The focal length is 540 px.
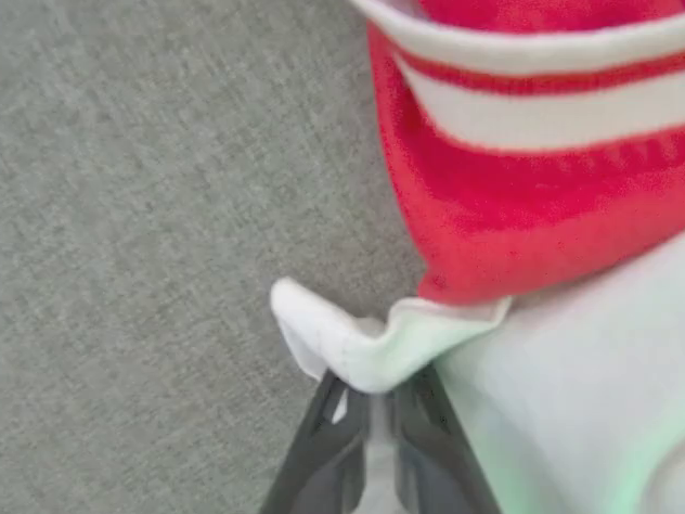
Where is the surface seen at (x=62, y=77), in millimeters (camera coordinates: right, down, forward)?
(-47, -30, 94)

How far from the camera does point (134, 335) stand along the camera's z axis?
0.328 ft

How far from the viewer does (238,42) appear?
90 mm

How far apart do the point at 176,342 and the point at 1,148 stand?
4.5 centimetres

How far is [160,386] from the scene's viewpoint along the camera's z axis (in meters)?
0.101

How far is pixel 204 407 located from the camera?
0.101m

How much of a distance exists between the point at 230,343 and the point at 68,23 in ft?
0.197

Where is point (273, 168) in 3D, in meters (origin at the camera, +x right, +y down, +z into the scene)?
(-0.012, -0.015, 0.093)

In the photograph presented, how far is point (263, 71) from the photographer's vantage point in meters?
0.091

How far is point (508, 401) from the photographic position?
8.7 centimetres

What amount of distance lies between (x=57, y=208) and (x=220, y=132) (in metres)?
0.032

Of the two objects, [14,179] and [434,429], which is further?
[14,179]

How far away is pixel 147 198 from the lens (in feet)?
0.314

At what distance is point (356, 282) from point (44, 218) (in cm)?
5.6

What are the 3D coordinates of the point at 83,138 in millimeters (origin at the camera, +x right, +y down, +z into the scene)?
(-44, -20, 95)

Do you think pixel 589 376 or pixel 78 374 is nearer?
pixel 589 376

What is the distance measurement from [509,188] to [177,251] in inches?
2.27

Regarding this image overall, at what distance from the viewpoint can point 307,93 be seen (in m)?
0.091

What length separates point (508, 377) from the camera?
0.282 feet

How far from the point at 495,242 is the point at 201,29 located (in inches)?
2.32

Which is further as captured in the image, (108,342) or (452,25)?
(108,342)
